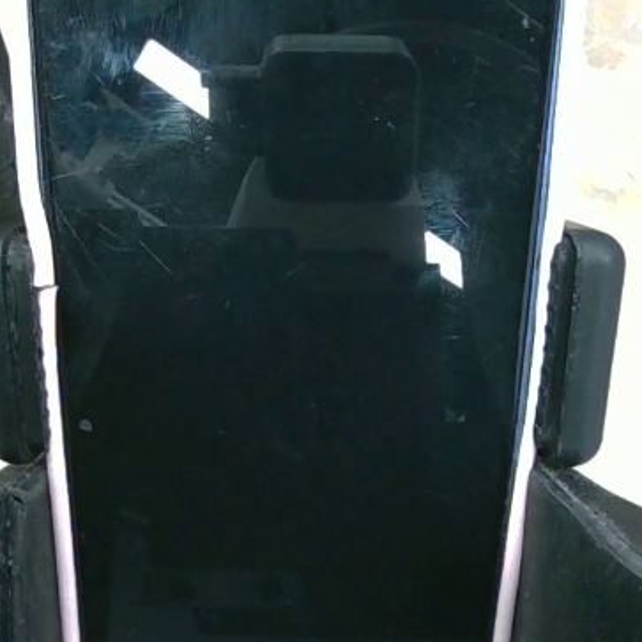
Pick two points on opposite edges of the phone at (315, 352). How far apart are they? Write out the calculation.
Real size ≈ 6.9 cm
Edges: (43, 352), (540, 352)
Apparent size = 540 - 43 = 497 px
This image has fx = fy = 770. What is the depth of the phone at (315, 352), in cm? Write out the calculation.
Depth = focal length × real size / apparent size = 770 × 6.9 / 497 = 10.7 cm
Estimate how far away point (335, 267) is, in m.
0.104
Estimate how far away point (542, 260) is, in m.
0.104
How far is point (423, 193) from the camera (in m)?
0.101
